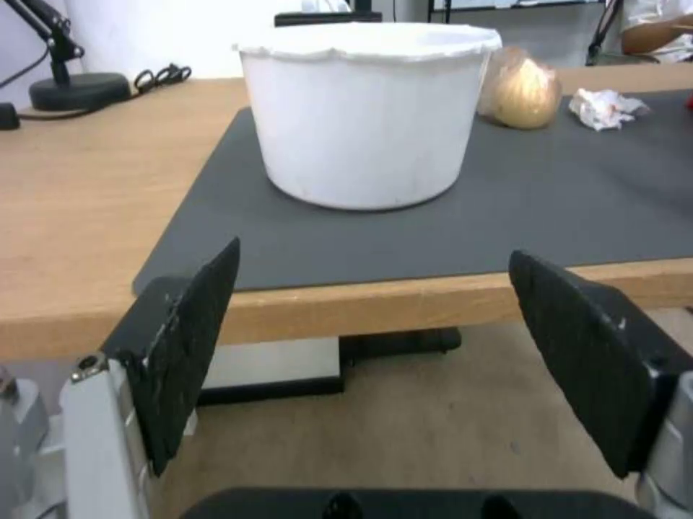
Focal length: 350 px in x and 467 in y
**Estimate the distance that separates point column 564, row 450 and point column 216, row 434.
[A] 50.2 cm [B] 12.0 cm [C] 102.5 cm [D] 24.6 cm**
[C] 102.5 cm

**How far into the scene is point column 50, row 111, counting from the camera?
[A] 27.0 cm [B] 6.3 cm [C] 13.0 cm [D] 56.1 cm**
[D] 56.1 cm

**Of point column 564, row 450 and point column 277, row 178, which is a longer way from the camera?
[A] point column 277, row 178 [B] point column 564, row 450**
[B] point column 564, row 450

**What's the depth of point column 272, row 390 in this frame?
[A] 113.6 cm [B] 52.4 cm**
[A] 113.6 cm

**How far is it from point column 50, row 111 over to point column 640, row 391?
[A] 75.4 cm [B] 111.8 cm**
[A] 75.4 cm

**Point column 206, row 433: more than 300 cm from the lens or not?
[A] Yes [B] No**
[B] No

